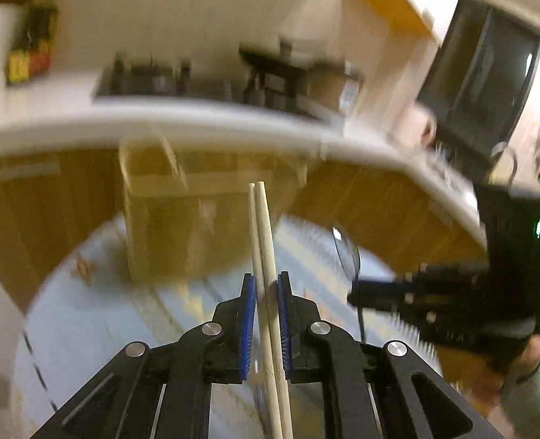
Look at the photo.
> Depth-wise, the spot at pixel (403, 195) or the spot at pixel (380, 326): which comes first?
the spot at pixel (380, 326)
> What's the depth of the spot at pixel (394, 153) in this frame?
approximately 90.3 centimeters
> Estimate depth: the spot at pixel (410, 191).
approximately 95.4 centimeters
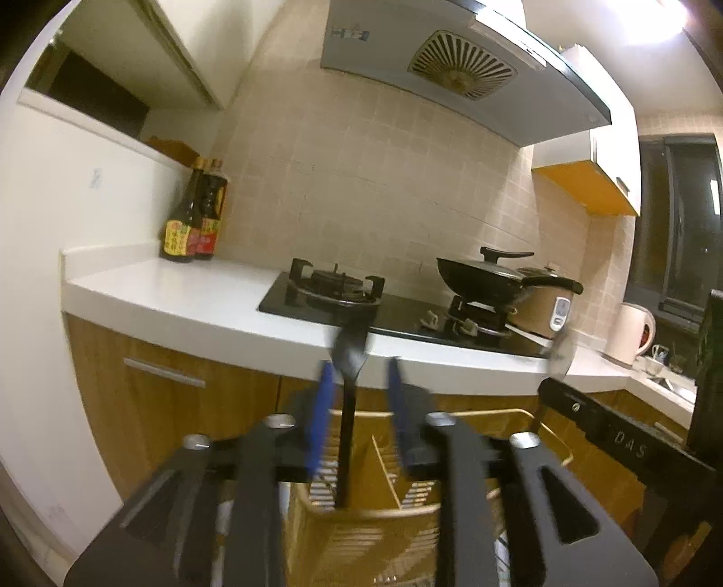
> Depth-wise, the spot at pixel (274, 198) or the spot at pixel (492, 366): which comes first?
the spot at pixel (492, 366)
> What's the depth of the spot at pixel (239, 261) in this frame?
approximately 85.9 centimeters
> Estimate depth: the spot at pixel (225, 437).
approximately 36.0 centimeters
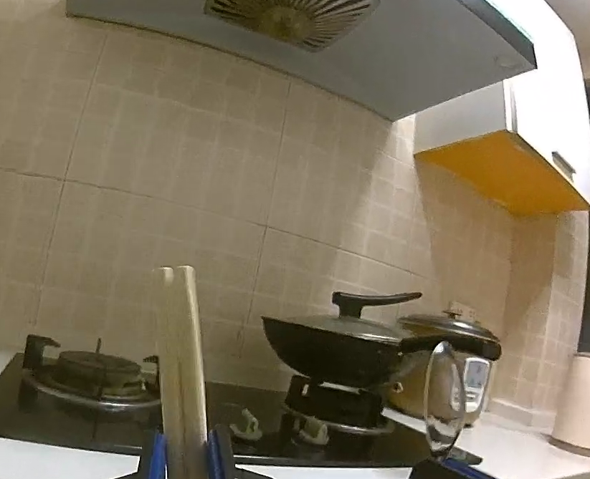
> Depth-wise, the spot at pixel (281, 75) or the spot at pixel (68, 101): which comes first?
the spot at pixel (68, 101)
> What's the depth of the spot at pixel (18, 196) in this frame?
approximately 77.2 centimeters
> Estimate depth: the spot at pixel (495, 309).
approximately 141.4 centimeters
